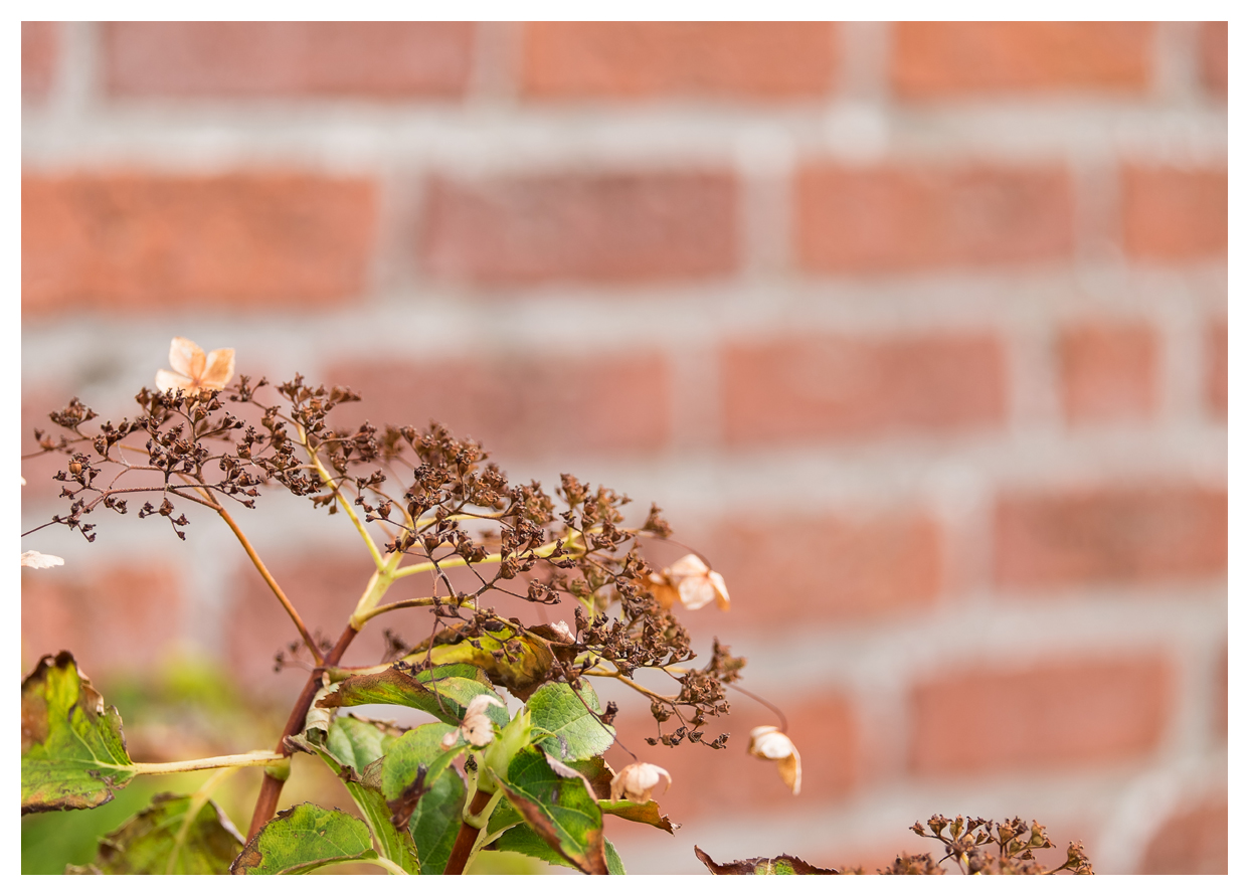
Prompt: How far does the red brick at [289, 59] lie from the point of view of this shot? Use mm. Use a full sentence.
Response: The camera is separated from the red brick at [289, 59] by 948 mm.

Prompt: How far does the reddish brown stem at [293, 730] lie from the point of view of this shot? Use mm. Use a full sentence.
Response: The camera is separated from the reddish brown stem at [293, 730] by 338 mm.

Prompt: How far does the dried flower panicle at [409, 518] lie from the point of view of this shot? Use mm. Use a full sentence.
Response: The camera is separated from the dried flower panicle at [409, 518] by 342 mm.

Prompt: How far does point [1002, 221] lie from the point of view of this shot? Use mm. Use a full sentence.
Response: The camera is separated from point [1002, 221] by 1127 mm.

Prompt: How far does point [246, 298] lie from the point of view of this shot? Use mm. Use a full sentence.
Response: The camera is separated from point [246, 298] by 965 mm.

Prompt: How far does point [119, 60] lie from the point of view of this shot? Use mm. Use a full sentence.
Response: The camera is separated from point [119, 60] by 910 mm.

